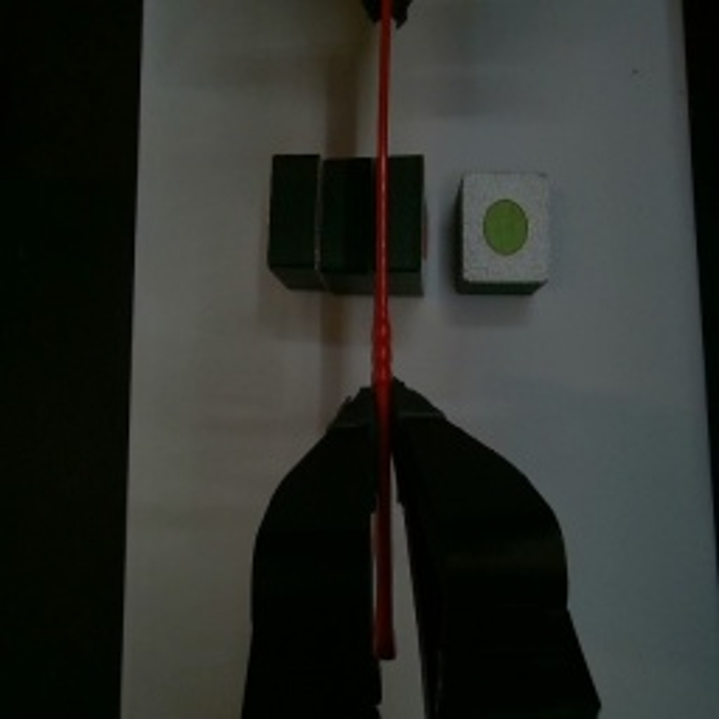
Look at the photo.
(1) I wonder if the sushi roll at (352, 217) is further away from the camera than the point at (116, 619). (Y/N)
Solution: N.
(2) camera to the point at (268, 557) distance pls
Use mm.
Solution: Roughly 72 mm.
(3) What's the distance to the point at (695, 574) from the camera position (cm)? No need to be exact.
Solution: Roughly 19 cm.
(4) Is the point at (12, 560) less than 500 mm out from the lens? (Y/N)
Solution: Y.
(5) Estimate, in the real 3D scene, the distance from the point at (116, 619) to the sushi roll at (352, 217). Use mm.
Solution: Roughly 184 mm.
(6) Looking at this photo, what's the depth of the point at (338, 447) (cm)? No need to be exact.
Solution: Roughly 10 cm.
